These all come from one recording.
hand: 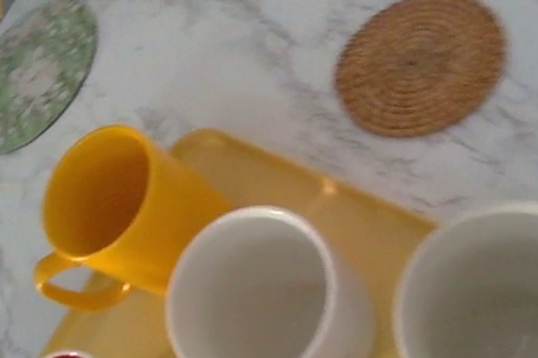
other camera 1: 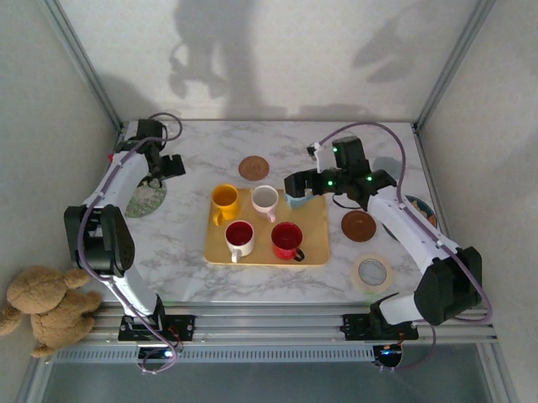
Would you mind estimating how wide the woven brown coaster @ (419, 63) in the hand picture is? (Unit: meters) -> 0.107
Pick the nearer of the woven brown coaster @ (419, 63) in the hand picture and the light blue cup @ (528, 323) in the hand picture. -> light blue cup
